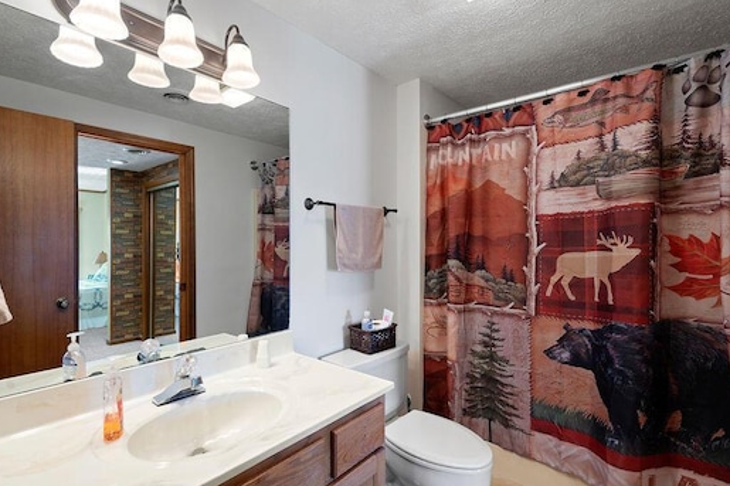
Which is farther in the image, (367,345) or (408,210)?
(408,210)

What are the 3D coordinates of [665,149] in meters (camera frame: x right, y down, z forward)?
(1.31, -0.42, 1.67)

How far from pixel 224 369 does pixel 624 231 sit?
1.79m

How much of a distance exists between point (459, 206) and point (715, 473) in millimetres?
1516

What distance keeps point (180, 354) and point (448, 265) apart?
1458mm

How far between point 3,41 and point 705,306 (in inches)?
102

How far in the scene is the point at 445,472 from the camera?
148cm

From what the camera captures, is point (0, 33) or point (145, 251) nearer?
point (0, 33)

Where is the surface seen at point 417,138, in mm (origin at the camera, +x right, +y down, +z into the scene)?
(312, -649, 2221)

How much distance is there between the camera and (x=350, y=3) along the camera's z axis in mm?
1484

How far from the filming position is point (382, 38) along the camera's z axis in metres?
1.75

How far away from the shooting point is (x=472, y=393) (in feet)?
6.84

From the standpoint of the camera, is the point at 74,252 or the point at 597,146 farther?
the point at 597,146

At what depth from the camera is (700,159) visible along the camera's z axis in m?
1.58

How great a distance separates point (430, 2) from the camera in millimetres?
1486

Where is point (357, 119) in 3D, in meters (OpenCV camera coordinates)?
(-0.05, -0.69, 1.99)

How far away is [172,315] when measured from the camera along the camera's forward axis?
1271mm

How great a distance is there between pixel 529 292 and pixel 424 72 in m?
1.37

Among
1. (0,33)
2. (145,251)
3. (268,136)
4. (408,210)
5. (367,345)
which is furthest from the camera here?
(408,210)

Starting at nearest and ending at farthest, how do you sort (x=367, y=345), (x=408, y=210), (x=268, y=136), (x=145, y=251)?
1. (x=145, y=251)
2. (x=268, y=136)
3. (x=367, y=345)
4. (x=408, y=210)

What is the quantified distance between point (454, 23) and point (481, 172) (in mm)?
774

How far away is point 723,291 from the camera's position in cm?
150

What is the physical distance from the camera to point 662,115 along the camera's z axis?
1656mm
